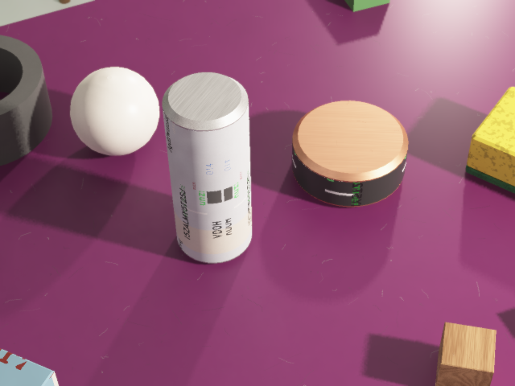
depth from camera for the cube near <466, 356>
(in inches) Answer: 23.3 in
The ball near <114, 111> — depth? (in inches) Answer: 28.0 in
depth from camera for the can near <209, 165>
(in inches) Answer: 24.0 in
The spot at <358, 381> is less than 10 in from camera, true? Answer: no
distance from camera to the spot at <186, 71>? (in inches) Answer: 32.5 in
